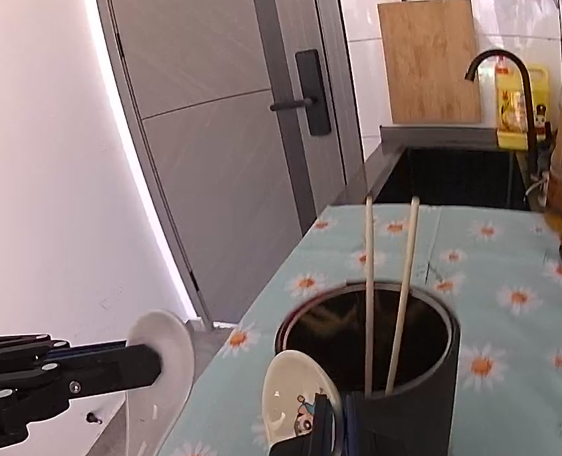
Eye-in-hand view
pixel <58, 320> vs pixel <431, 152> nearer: Pixel <431, 152>
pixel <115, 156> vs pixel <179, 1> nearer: Pixel <179, 1>
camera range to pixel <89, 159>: 1.48m
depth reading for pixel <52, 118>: 1.32m
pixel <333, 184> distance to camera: 1.36m
